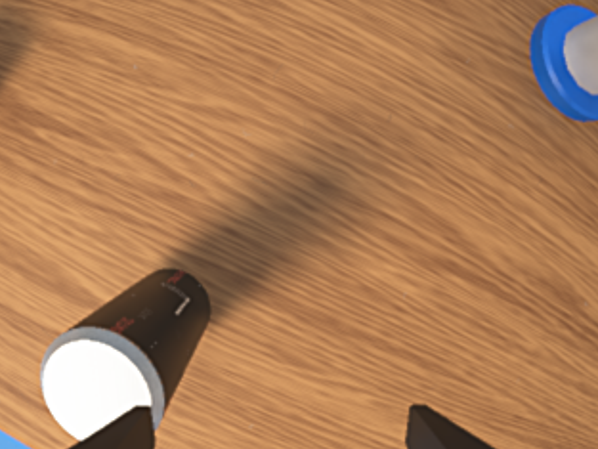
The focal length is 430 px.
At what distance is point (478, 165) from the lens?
0.909ft

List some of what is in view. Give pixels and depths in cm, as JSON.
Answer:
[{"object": "can", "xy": [127, 352], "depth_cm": 14.0}]

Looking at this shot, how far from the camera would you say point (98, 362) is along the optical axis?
0.455 feet

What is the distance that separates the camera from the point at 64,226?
0.27m

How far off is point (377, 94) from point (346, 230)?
9.1 centimetres

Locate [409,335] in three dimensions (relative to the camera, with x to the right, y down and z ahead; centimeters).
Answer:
(7.6, 7.5, 28.3)

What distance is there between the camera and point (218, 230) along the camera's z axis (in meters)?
0.27

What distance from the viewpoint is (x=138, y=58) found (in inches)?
10.24

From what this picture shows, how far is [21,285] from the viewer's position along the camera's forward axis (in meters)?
0.27

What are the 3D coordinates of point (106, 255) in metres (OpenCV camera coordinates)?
(-0.128, 0.018, 0.268)

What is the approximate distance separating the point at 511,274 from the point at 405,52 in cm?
17.0

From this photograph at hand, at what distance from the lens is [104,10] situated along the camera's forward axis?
10.07 inches

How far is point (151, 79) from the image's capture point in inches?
10.30
